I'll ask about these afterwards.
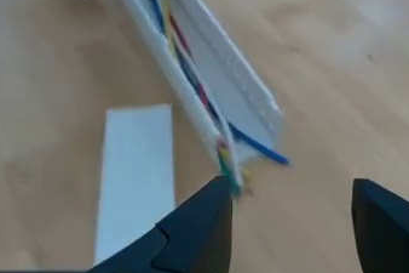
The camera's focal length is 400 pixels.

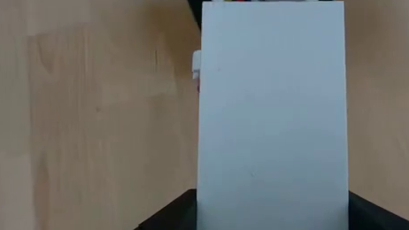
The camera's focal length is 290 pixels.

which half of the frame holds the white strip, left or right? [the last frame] right
